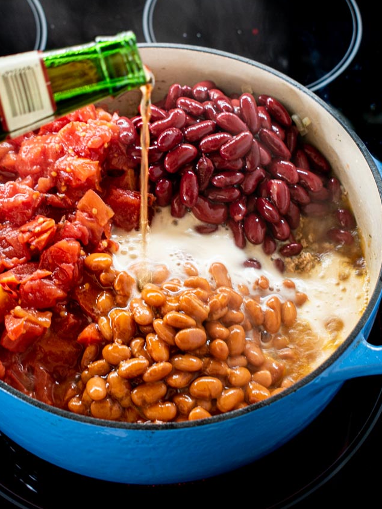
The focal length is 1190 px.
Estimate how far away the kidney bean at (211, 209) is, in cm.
78.4
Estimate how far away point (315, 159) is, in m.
0.807
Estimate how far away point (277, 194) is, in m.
0.781
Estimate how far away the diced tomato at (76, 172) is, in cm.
77.1
